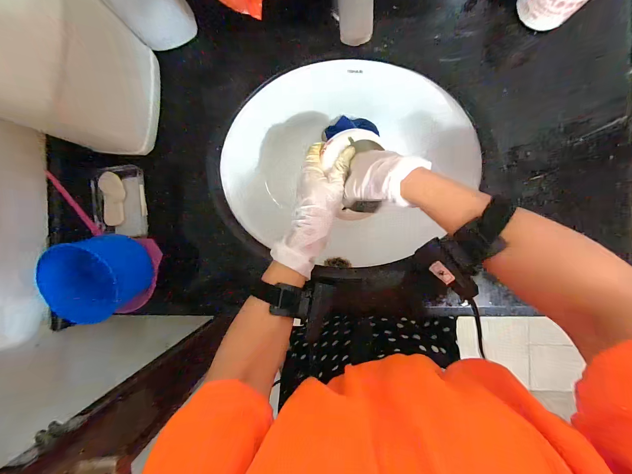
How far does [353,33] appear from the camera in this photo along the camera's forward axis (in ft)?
0.897

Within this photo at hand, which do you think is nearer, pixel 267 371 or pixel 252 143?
pixel 267 371

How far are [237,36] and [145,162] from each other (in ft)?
0.786

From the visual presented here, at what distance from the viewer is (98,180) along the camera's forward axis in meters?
0.407

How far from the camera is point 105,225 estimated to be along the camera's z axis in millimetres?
424

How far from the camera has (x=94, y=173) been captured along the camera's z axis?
403mm

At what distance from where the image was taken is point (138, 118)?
37.5cm

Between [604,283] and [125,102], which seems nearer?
[604,283]

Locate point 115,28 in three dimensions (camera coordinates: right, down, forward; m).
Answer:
(-0.249, -0.258, 0.329)

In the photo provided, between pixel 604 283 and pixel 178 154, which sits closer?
pixel 604 283

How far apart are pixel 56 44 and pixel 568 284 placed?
1.695 ft

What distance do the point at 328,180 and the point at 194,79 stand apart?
0.276 meters

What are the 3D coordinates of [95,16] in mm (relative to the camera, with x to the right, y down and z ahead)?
(-254, -253, 306)

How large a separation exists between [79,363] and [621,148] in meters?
0.855

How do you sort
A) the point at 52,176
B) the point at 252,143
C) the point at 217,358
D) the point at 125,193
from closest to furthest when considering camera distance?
1. the point at 217,358
2. the point at 52,176
3. the point at 125,193
4. the point at 252,143

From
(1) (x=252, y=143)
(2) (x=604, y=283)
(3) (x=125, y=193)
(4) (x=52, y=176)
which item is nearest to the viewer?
(2) (x=604, y=283)

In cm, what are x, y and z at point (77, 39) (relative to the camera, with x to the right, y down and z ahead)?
(-25.9, -21.4, 28.9)

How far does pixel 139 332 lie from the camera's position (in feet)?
1.655

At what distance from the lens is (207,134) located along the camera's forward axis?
0.441 m

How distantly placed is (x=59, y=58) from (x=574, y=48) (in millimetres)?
640

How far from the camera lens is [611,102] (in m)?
0.366

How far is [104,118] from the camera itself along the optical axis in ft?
1.067

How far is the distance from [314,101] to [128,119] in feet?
1.089
